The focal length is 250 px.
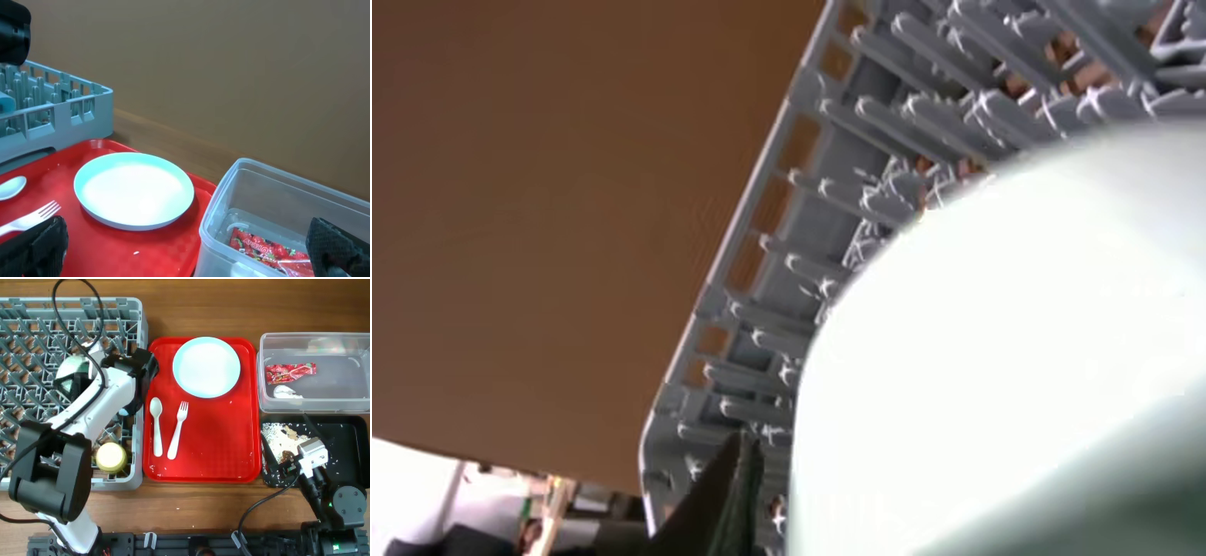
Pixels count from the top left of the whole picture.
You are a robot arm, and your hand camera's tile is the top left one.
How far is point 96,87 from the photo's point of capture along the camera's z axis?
0.56 m

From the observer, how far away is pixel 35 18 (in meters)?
0.76

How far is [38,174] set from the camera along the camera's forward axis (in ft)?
1.30

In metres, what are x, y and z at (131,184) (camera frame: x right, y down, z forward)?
(-0.089, 0.076, 0.418)

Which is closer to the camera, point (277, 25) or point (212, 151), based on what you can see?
point (277, 25)

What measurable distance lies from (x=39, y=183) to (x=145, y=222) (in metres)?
0.17

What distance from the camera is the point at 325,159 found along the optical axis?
21.31 inches

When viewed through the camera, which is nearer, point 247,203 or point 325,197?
point 325,197

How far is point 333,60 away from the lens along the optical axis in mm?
478

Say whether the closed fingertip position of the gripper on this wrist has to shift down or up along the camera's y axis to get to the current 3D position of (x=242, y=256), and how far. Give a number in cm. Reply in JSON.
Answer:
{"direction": "down", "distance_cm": 6.1}

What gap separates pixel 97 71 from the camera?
727mm

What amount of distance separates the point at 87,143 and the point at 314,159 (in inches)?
19.13

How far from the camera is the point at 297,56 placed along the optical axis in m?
0.50

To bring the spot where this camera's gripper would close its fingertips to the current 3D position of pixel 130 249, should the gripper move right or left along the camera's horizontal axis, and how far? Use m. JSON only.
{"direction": "left", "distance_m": 0.068}

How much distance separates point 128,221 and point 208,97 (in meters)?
0.37

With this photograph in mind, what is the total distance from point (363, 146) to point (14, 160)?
636 mm

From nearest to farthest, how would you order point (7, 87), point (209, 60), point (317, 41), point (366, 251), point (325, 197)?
1. point (366, 251)
2. point (325, 197)
3. point (317, 41)
4. point (209, 60)
5. point (7, 87)

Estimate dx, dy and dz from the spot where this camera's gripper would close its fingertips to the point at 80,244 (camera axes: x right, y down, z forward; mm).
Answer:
(-124, 92, 201)

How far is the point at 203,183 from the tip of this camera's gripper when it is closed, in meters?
0.36

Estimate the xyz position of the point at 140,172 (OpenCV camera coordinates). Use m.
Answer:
(-0.079, 0.061, 0.449)

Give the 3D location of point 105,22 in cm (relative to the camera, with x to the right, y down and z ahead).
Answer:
(-21.3, -31.0, 66.5)

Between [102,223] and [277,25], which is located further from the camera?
[277,25]

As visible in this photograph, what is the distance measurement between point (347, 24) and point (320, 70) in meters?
0.09

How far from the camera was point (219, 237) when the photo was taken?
340 millimetres

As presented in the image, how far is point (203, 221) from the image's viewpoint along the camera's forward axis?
230 mm

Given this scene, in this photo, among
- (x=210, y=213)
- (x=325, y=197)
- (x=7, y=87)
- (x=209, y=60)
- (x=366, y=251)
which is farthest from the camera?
(x=7, y=87)

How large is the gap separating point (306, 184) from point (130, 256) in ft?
0.80
